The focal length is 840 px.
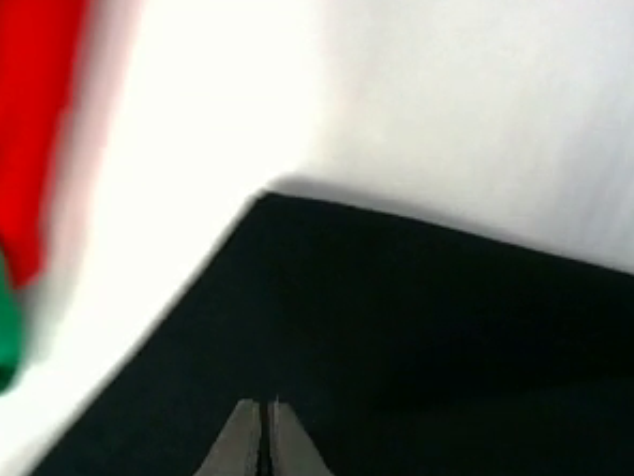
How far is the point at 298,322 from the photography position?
0.851 feet

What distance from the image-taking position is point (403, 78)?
238 mm

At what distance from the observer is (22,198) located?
25.9cm

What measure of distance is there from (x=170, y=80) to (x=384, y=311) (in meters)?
0.10

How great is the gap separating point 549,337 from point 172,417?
0.13 m

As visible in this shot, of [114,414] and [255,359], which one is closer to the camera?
[255,359]

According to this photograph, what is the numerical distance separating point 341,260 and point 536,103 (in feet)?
0.23

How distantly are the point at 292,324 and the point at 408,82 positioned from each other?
8.0 centimetres

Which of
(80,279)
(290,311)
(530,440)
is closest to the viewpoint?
(530,440)

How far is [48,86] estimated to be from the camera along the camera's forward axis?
247 millimetres

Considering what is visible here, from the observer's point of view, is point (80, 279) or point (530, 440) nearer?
point (530, 440)

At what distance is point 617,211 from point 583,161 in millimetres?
16

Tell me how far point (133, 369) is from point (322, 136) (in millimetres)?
103

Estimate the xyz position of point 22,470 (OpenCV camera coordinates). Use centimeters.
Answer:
(-11.5, 9.0, 31.6)

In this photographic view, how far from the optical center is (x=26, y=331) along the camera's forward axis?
297 millimetres

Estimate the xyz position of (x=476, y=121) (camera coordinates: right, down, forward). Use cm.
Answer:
(4.3, -3.1, 23.5)

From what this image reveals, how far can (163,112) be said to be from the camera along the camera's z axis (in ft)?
0.86

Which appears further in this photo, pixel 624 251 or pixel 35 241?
pixel 35 241

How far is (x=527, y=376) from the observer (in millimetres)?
241

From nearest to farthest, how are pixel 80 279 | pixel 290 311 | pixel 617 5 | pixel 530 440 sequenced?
pixel 617 5
pixel 530 440
pixel 290 311
pixel 80 279

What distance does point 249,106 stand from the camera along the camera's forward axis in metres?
0.25

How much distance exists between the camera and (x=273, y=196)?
25.3cm

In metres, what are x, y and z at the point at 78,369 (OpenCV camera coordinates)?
(-0.086, 0.047, 0.295)
